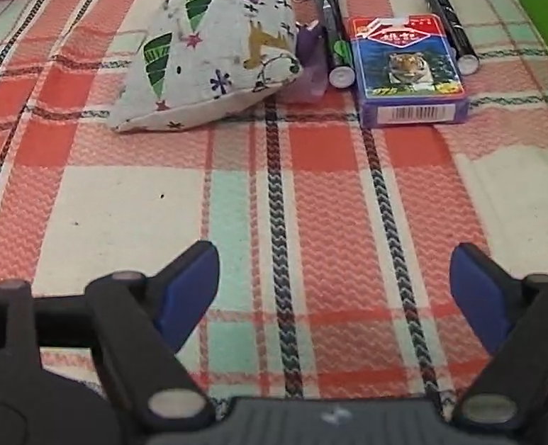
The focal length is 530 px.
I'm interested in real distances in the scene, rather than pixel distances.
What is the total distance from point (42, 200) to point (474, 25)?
295mm

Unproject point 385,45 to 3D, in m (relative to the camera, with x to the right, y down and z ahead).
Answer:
(0.064, -0.102, 0.290)

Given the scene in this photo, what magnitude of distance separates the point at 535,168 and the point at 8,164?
10.90 inches

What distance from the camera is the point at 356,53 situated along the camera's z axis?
287 millimetres

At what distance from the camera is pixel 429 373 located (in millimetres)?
186

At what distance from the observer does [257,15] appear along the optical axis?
25.9cm

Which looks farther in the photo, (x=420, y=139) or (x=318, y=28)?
(x=318, y=28)

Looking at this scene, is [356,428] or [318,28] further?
[318,28]

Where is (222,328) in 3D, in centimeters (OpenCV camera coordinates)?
(-2.0, 4.2, 20.5)

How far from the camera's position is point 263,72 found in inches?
9.41

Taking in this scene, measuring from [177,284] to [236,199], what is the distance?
13.0cm

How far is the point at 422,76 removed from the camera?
26.9 centimetres

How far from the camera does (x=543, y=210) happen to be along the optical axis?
0.224m

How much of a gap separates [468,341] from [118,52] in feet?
0.891

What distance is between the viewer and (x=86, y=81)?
30.6 centimetres

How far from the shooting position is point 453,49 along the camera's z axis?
28.2 centimetres

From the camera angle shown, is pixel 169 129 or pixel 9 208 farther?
pixel 169 129
